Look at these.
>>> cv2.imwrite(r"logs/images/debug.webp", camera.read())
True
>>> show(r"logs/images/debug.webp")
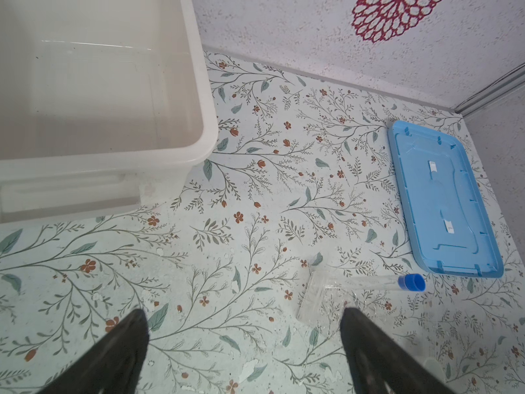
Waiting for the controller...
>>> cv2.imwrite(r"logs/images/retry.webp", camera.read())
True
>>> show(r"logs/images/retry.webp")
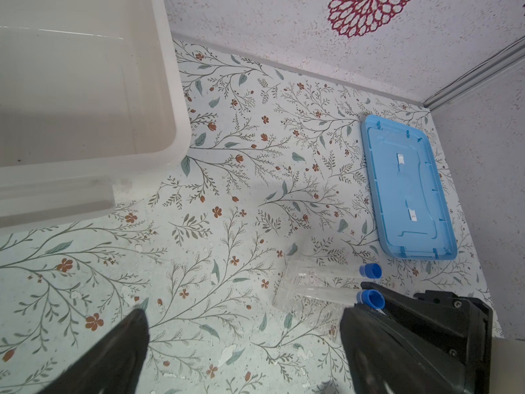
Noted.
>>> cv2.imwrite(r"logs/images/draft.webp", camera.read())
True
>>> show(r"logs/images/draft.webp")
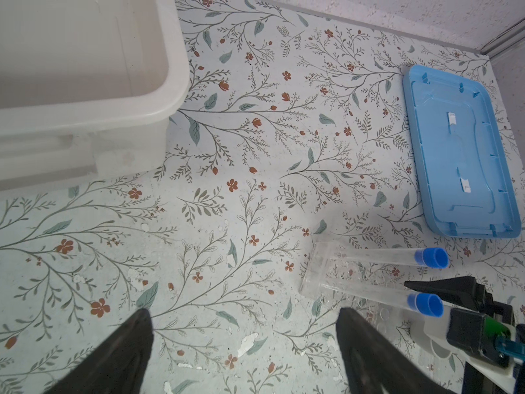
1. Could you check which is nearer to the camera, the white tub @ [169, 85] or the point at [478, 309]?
the white tub @ [169, 85]
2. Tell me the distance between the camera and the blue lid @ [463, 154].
19.4 inches
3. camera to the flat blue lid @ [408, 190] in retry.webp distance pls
22.9 inches
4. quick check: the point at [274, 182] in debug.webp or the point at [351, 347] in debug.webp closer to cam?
the point at [351, 347] in debug.webp
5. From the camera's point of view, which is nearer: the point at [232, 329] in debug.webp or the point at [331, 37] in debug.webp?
the point at [232, 329] in debug.webp
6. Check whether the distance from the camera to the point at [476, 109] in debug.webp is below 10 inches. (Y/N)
N
